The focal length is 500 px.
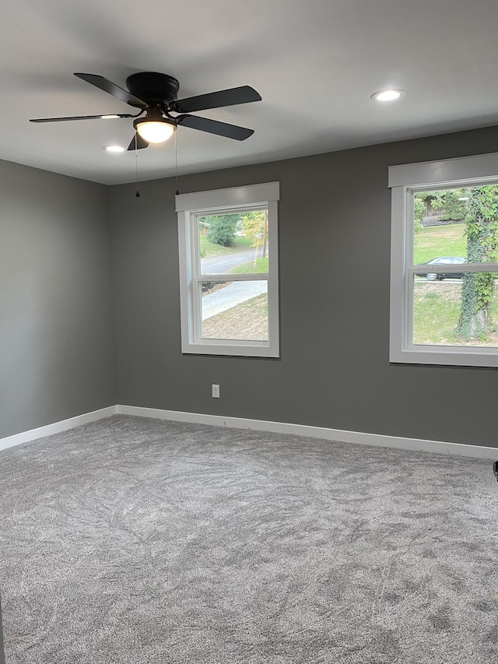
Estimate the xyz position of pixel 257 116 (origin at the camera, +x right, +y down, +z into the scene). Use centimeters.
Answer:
(5, -137, 316)

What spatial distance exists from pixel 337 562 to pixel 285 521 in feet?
1.55

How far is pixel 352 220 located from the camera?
4.06 m

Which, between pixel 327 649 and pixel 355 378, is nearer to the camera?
pixel 327 649

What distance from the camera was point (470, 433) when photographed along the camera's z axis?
3746mm

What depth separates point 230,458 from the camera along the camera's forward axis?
383cm

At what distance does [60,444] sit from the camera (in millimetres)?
4281

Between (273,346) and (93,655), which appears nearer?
(93,655)

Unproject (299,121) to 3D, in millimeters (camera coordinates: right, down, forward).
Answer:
(339, -1396, 3301)

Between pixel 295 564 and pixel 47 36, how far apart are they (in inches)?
102

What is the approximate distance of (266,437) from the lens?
437 cm

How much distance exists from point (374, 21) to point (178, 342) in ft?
11.3

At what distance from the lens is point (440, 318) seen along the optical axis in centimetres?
390

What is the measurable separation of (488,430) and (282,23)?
10.1 ft

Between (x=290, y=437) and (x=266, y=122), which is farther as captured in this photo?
(x=290, y=437)

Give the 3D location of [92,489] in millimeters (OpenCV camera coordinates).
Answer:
(-1035, 1037, 3277)

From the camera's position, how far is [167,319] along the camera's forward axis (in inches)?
197

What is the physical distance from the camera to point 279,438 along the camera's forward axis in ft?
14.1

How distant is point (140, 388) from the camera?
5223mm

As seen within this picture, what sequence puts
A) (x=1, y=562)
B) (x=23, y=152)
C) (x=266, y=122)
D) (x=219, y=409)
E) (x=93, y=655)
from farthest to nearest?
1. (x=219, y=409)
2. (x=23, y=152)
3. (x=266, y=122)
4. (x=1, y=562)
5. (x=93, y=655)

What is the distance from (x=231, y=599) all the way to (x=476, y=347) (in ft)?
8.80

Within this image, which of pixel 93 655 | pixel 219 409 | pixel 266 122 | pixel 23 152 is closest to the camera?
pixel 93 655

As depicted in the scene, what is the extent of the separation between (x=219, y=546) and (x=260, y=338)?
7.89 feet
